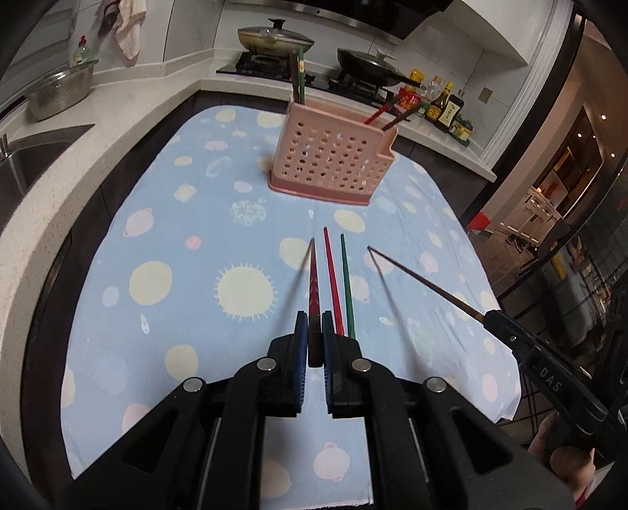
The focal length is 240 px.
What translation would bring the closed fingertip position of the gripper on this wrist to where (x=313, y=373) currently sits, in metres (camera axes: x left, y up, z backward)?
(0.001, -0.084, -0.091)

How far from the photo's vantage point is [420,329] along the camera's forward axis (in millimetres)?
293

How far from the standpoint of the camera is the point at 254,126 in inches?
19.48

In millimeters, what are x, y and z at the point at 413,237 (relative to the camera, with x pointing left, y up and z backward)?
(-180, 31, -415)

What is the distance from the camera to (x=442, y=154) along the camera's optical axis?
32.57 inches

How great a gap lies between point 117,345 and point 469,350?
45.4cm

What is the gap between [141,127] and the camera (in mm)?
321

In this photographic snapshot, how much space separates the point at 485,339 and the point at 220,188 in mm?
502

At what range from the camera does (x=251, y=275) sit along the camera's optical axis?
268mm

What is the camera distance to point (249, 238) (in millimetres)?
298

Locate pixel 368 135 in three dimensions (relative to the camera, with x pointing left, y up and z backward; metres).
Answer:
(-0.077, 0.170, -0.309)

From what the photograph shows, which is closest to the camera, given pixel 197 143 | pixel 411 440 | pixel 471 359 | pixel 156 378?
pixel 411 440

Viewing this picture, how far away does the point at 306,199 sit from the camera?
0.386 meters

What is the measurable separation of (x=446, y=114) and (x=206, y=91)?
1.118 metres

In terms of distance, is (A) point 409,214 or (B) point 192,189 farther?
(A) point 409,214

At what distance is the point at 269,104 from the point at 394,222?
559 mm

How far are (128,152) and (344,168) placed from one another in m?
0.381

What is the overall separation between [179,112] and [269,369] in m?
0.663

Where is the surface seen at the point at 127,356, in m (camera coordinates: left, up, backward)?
(0.177, -0.097, -0.162)

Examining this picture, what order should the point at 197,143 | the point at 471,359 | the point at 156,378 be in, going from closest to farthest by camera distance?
the point at 156,378
the point at 471,359
the point at 197,143

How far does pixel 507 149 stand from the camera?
83.9 centimetres

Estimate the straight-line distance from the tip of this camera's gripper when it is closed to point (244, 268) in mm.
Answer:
162

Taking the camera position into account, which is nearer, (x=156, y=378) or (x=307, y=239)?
(x=156, y=378)

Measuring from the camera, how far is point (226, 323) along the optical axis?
0.224m

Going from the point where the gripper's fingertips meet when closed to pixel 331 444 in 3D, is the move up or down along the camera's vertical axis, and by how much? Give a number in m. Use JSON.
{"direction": "down", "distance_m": 0.145}

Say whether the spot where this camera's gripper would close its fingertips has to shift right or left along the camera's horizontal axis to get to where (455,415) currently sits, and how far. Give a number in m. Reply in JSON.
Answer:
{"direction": "right", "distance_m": 0.038}

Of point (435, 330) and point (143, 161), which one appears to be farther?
point (143, 161)
